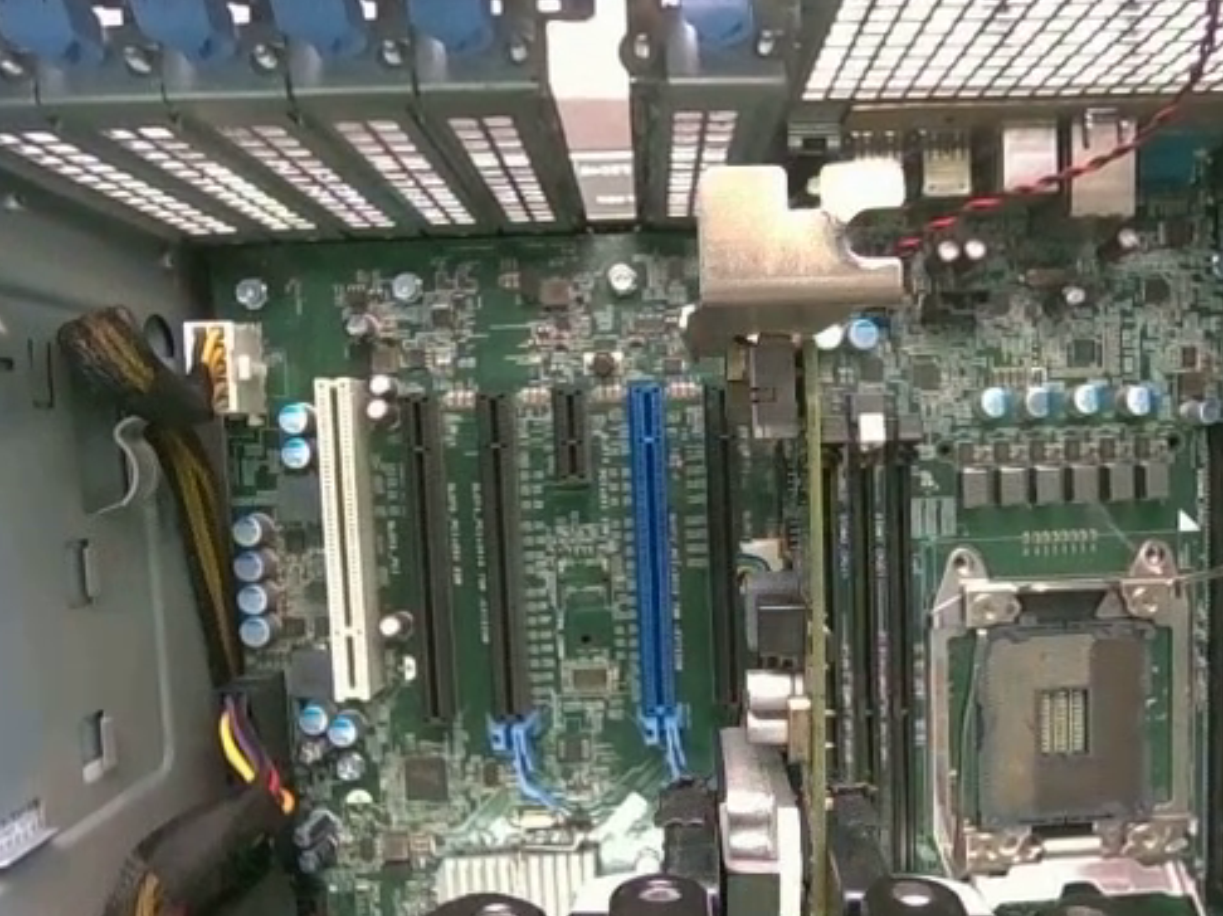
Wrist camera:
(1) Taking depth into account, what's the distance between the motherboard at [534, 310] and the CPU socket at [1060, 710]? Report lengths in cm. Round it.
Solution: 19
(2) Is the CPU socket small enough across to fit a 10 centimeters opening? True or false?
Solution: true
